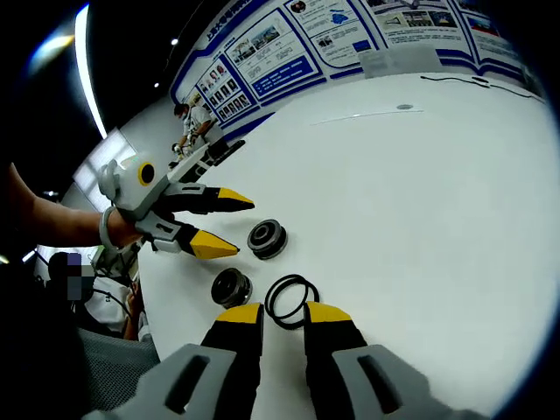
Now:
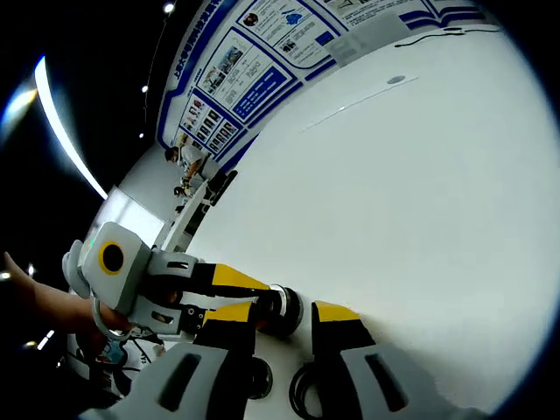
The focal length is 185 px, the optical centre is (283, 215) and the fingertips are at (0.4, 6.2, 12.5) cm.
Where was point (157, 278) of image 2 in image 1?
[171, 198]
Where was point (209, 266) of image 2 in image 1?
[215, 189]
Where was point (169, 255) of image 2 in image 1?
[182, 184]
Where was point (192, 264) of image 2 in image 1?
[203, 188]
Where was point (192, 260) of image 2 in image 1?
[203, 186]
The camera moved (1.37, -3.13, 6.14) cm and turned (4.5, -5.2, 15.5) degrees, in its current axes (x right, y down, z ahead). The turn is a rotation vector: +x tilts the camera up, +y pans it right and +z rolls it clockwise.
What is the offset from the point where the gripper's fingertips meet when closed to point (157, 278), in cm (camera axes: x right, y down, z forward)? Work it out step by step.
Match in image 1: (171, 198)
Lens distortion: too large to triangulate
Depth by eye ≈ 13.7 cm
Right of the camera ≈ -11.8 cm
Down from the camera ≈ 5.9 cm
Offset = (right, down, depth) - fingertips = (-11.8, 5.9, 13.7) - (0.4, 6.2, 12.5) = (-12.2, -0.3, 1.2) cm
Between the fingers? no
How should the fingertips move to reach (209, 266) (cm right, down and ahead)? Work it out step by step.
Match in image 1: (215, 189)
Lens distortion: too large to triangulate
Depth by eye ≈ 14.3 cm
Right of the camera ≈ -6.2 cm
Down from the camera ≈ 4.2 cm
Offset = (right, down, depth) - fingertips = (-6.2, 4.2, 14.3) - (0.4, 6.2, 12.5) = (-6.6, -2.0, 1.8) cm
Between the fingers? no
